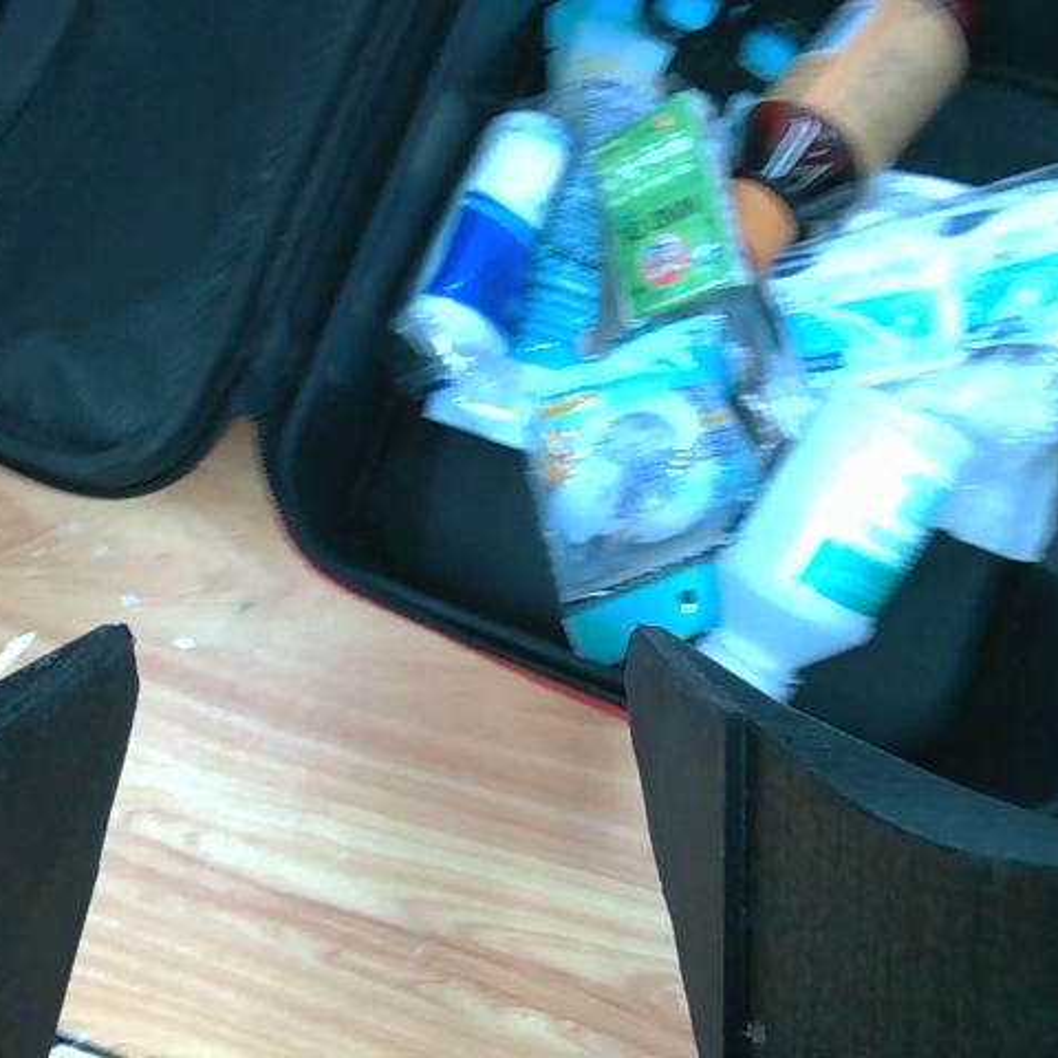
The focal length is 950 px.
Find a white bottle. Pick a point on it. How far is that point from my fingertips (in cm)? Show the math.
Where the fingertips would meet: pixel (378, 648), depth ≈ 14.9 cm
White bottle: pixel (818, 560), depth ≈ 25.5 cm
Forward = object depth − fingertip depth = 25.5 − 14.9 = 10.6 cm
Right of the fingertips ≈ 11.4 cm
Down from the fingertips ≈ -1.0 cm
Distance = √(forward² + right² + down²) = √(10.6² + 11.4² + (-1.0)²) = 15.6 cm
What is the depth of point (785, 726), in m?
0.102
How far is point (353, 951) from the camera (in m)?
0.309
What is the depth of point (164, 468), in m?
0.255
